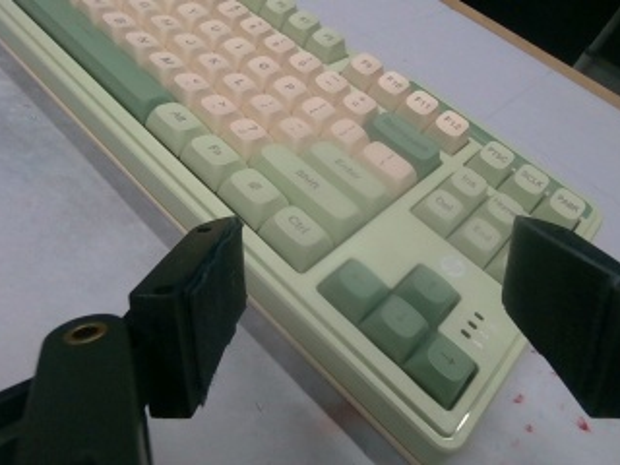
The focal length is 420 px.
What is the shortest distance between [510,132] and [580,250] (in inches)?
9.51

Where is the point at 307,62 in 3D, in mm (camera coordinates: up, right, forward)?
(86, -1, 213)

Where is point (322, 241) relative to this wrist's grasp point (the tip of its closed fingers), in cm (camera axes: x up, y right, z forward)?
(0.3, -1.3, 4.0)

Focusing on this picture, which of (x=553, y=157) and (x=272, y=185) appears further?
(x=553, y=157)

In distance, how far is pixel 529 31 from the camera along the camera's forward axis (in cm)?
148.1

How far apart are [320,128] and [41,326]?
0.130 metres

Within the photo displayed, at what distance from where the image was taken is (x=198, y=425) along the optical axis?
0.131 m

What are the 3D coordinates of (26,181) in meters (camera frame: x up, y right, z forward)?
(0.020, -0.112, 0.175)

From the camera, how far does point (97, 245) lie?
0.536 feet

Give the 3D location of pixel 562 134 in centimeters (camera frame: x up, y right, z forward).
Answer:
(7.4, 19.1, 30.3)

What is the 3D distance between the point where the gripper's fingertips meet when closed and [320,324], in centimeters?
3.9

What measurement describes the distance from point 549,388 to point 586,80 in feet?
1.281

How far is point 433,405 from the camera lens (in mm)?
126

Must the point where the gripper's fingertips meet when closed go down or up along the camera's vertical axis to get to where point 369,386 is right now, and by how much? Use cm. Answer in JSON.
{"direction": "down", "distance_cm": 4.2}

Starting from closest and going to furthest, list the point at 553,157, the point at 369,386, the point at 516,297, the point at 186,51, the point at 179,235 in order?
the point at 516,297 → the point at 369,386 → the point at 179,235 → the point at 186,51 → the point at 553,157

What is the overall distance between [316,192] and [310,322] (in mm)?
51

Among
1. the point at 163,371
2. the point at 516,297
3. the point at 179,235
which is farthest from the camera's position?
the point at 179,235

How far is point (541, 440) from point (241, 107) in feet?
0.600

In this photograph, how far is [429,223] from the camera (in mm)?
171

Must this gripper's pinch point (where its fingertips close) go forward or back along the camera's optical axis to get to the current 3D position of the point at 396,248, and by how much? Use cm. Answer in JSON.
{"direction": "forward", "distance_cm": 5.0}

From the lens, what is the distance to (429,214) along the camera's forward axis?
0.171 metres

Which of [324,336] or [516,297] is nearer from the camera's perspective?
[516,297]

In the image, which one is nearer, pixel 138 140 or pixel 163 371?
pixel 163 371

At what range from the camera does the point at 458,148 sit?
201 millimetres

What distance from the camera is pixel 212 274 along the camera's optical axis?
78 mm

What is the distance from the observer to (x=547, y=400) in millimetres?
160

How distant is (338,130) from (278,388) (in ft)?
0.365
